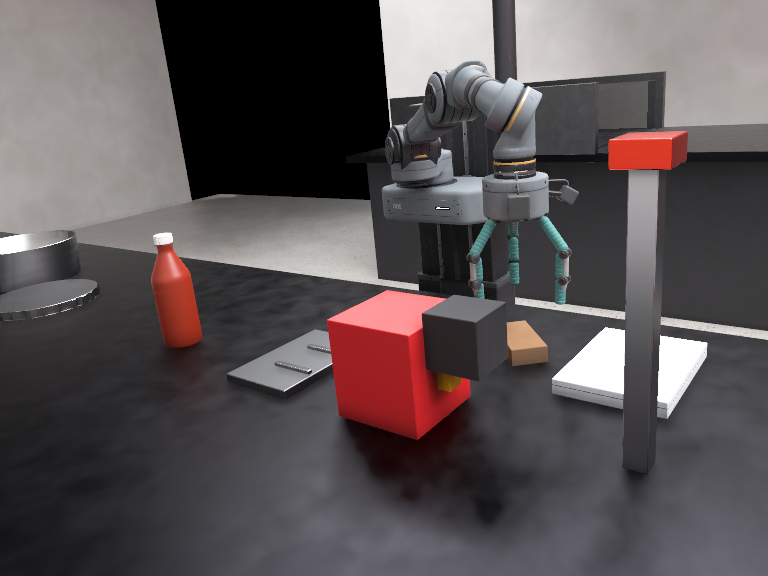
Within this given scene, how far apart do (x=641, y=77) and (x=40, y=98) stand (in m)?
6.717

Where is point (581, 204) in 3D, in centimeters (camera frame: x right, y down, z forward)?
(114.4, -48.4, 375.2)

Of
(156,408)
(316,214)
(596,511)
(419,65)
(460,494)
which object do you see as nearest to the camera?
(596,511)

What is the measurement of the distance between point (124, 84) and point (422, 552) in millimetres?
9028

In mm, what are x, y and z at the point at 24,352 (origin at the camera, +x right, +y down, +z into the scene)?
(-731, 131, 1318)

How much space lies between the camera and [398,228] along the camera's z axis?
462.4 cm

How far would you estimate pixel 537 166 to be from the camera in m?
3.847

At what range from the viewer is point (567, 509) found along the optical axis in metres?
0.697

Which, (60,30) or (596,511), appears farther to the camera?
(60,30)

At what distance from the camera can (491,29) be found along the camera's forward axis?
226.47 inches

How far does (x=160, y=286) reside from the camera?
1.216 metres

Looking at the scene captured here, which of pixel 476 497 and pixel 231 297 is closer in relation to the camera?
pixel 476 497

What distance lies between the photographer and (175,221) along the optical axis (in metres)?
8.052

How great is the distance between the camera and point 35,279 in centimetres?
179.1

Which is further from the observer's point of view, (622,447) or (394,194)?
(394,194)

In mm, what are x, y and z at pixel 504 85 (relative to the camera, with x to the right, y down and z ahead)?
(174, -293, 936)

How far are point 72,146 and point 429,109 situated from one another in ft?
26.367

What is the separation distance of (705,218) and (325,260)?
3.083m

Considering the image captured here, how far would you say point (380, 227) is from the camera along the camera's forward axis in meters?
4.722

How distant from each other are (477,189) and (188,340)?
0.712 metres

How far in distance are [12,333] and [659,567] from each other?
137.8 centimetres

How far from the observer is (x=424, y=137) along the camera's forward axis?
131.6cm

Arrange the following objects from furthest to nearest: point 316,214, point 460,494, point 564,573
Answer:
point 316,214 → point 460,494 → point 564,573
